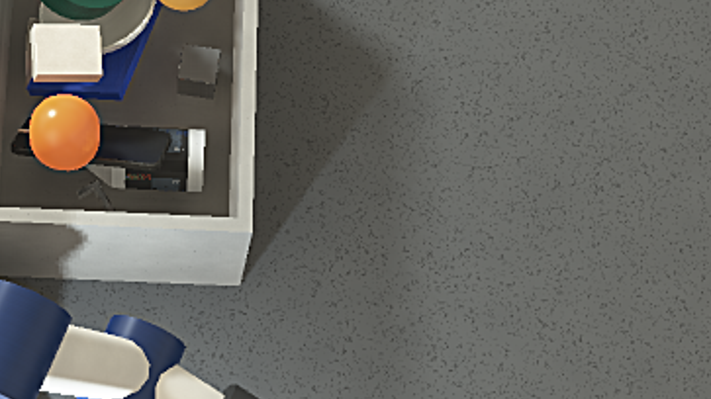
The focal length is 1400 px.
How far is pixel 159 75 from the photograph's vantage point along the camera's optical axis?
1.468 meters

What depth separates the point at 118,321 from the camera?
3.456 ft

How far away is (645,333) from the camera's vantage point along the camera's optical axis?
1.451 metres

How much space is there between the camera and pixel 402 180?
1.470m

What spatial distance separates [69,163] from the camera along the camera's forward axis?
1.269 m

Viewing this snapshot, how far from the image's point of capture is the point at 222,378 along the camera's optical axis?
1.370 m

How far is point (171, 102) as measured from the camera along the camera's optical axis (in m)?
1.459

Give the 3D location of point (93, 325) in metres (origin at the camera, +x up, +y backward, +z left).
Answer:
(-0.125, -1.369, 0.260)

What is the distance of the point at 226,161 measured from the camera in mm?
1446

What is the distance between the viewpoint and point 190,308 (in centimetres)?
139.0
